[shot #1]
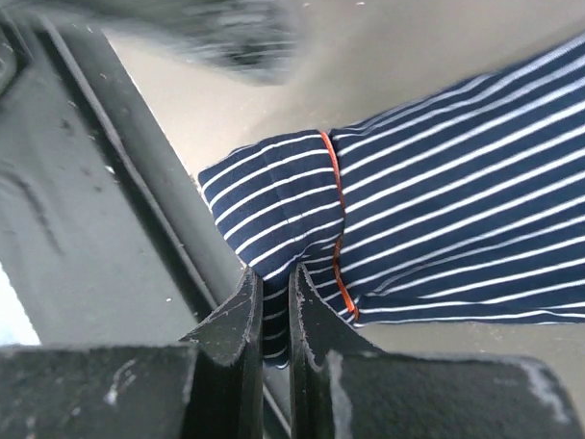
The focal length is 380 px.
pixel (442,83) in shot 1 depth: 0.144 m
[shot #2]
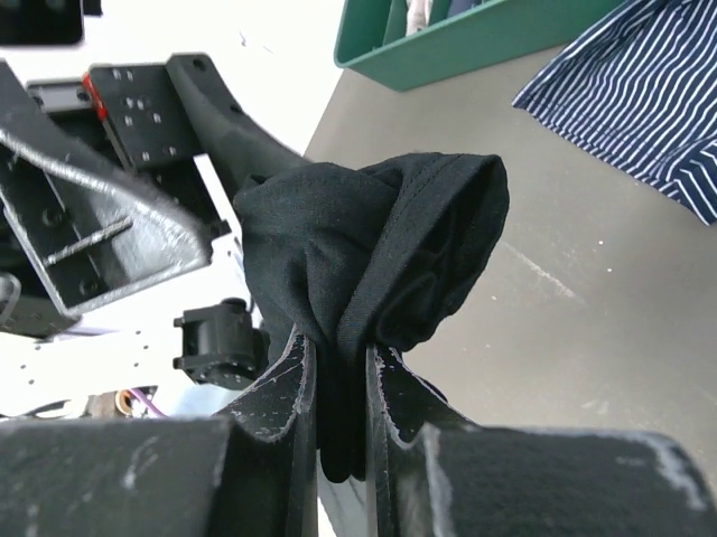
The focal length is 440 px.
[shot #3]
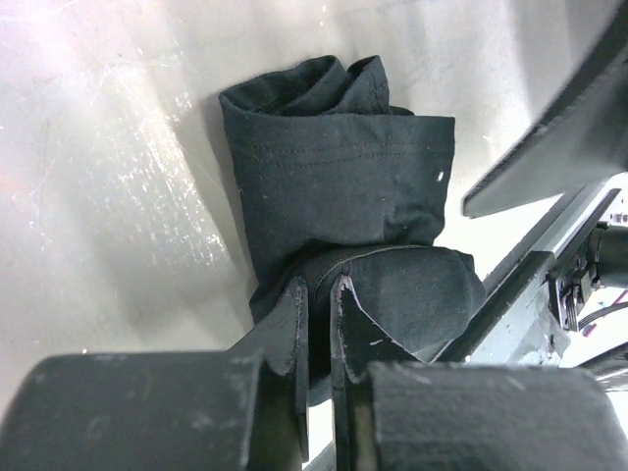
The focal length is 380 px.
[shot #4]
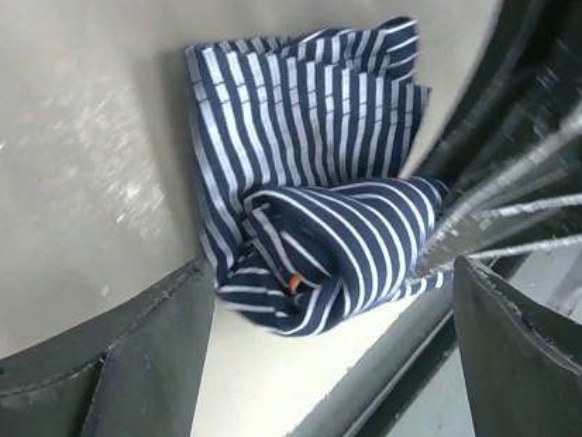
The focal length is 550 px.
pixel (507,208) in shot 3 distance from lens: 0.182 m
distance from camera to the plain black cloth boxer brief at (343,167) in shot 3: 0.144 m
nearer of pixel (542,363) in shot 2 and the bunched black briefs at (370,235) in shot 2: the bunched black briefs at (370,235) in shot 2
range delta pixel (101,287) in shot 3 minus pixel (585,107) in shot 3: -0.024 m
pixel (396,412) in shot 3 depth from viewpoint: 0.031 m
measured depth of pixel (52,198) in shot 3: 0.111 m
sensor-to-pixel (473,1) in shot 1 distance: 0.137 m
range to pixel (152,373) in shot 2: 0.446 m
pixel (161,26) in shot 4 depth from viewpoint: 0.188 m
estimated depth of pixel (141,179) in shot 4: 0.184 m
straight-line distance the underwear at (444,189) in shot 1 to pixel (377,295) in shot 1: 0.047 m
